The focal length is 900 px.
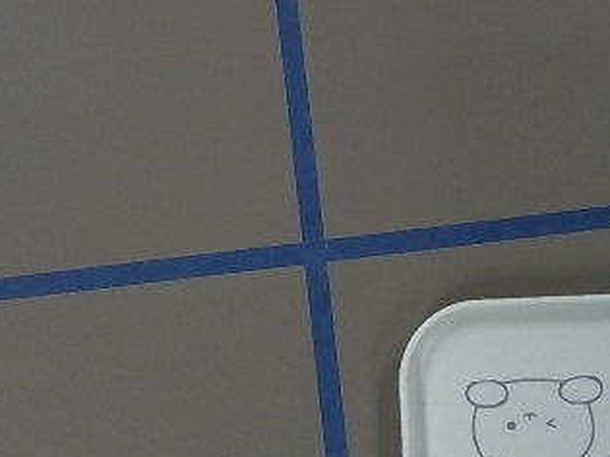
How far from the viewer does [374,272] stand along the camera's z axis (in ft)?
1.307

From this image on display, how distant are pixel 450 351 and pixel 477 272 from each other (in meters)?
0.037

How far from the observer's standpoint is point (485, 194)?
0.397 m

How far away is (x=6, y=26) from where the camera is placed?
1.370 feet

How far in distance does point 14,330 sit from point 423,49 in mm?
220

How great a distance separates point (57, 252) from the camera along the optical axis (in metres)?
0.409

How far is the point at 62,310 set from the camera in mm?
407

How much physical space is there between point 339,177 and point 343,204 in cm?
1.2

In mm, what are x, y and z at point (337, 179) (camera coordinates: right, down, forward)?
(15, -22, 402)

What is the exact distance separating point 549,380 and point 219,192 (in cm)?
16.7

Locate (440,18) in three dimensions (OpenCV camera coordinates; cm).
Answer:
(6.2, -9.6, 40.4)

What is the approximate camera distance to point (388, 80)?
40.4 centimetres

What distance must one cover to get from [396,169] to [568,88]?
86mm

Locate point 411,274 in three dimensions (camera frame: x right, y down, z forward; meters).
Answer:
(0.047, 0.020, 0.397)

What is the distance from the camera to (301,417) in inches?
15.58

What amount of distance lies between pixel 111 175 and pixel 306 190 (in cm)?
8.8

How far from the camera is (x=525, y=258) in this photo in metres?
0.394

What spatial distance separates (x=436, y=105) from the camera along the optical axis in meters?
0.402
